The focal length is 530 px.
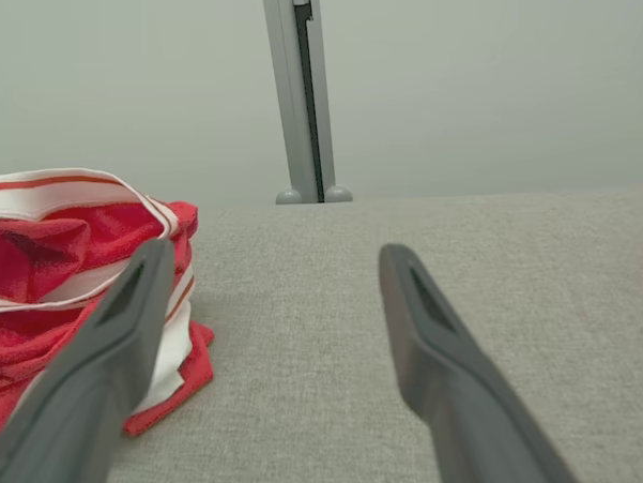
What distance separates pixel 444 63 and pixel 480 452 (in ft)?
2.089

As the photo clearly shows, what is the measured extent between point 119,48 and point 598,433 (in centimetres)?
68.1

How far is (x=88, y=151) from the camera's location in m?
0.752

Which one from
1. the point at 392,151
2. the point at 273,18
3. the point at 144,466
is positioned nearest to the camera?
the point at 144,466

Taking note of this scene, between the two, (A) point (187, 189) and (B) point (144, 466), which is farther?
(A) point (187, 189)

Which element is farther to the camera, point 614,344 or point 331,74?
point 331,74

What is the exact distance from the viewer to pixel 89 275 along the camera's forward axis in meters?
0.236

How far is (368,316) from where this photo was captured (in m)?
0.297

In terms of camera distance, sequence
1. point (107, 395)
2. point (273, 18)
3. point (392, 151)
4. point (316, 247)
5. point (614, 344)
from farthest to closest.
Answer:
point (392, 151) > point (273, 18) > point (316, 247) > point (614, 344) > point (107, 395)

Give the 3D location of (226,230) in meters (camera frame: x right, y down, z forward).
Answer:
(-0.077, -0.009, 0.417)

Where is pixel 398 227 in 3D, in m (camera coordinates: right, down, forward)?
(0.056, -0.011, 0.393)

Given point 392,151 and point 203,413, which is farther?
point 392,151

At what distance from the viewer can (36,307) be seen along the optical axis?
20.2 centimetres

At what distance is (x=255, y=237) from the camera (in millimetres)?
400

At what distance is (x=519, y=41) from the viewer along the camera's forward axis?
2.035 feet

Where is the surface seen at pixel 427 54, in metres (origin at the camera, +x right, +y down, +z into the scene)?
(0.127, -0.228, 0.639)

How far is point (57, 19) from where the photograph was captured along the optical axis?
26.08 inches

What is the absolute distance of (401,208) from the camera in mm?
423

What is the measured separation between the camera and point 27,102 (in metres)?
0.725

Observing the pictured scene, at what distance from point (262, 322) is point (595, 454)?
0.557 feet

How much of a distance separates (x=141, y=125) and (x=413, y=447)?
634mm

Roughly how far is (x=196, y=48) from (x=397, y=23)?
0.840 ft

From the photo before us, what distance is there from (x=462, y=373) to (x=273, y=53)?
64.1 cm
